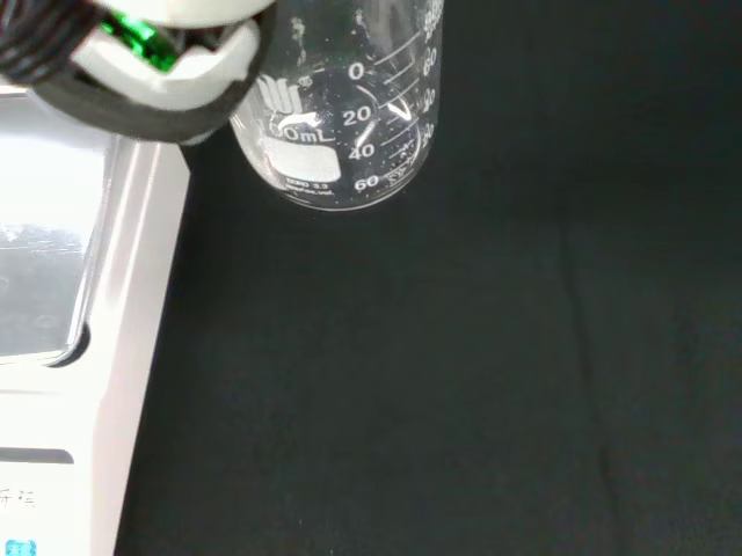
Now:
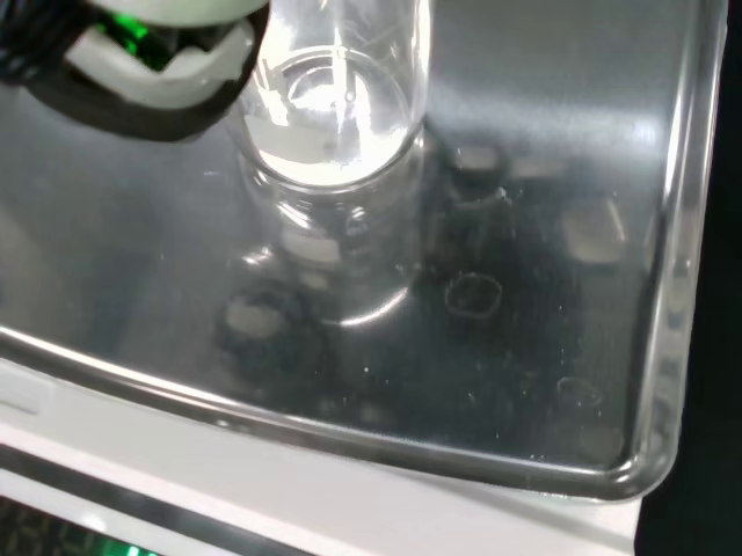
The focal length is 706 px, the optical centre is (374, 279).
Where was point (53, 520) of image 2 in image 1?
out of view
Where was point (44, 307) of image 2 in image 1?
out of view
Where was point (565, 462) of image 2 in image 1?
[36, 355]
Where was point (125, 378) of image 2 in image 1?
out of view
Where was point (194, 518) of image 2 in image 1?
out of view
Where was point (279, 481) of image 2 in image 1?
out of view
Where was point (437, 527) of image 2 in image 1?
out of view
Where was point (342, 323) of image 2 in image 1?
out of view
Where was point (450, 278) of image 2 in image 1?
out of view
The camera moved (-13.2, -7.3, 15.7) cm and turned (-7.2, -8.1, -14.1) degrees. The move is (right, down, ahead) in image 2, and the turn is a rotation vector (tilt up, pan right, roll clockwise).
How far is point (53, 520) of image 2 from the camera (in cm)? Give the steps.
Match in image 1: out of view, so can't triangulate
Estimated depth ~ 16.6 cm
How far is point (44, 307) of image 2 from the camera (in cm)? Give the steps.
Match in image 1: out of view, so can't triangulate
Estimated depth ~ 16.7 cm
